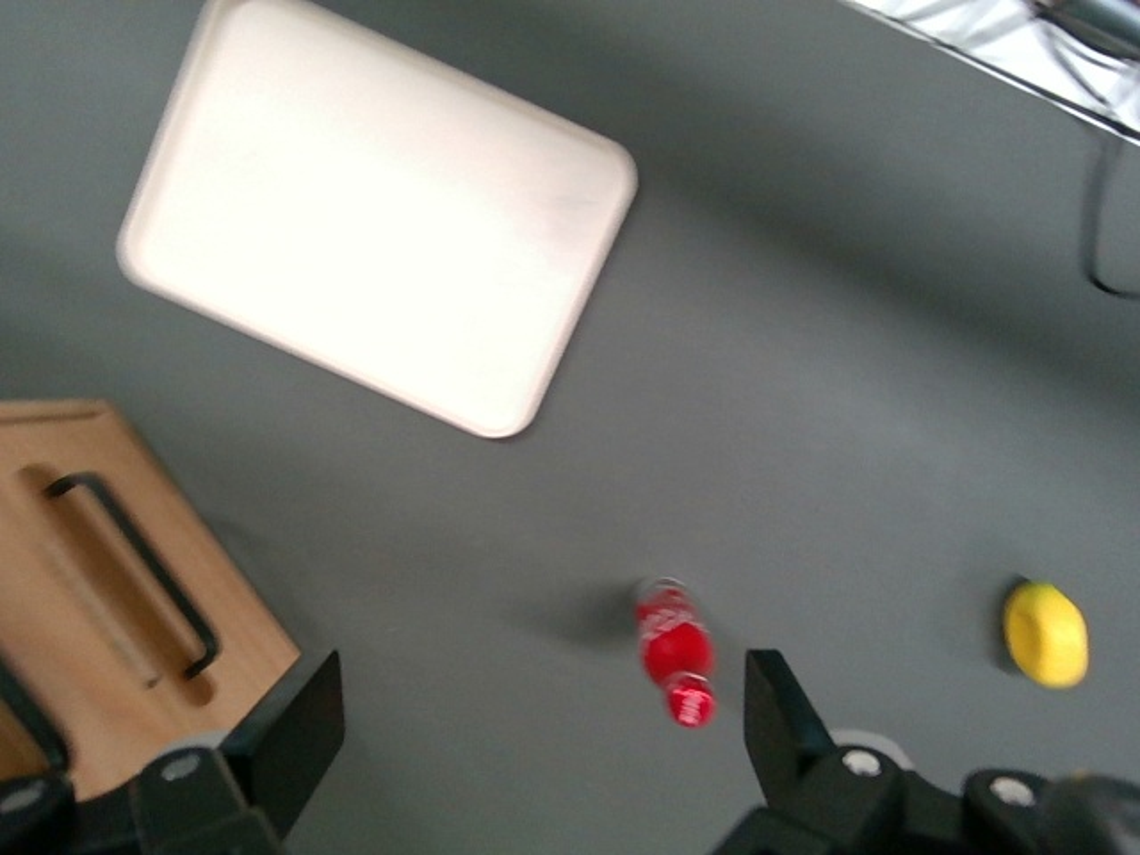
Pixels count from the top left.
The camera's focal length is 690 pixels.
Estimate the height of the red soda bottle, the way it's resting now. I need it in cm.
about 18.9cm

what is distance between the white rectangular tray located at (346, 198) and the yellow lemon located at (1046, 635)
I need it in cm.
about 68.9cm

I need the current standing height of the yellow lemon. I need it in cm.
about 5.4cm

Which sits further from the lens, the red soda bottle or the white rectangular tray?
the white rectangular tray

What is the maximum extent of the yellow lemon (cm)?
about 8.3cm

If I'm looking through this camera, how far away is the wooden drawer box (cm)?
about 46.6cm

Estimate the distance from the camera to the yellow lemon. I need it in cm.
about 55.9cm

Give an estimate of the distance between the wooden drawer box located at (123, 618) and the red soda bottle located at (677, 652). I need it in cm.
about 38.2cm

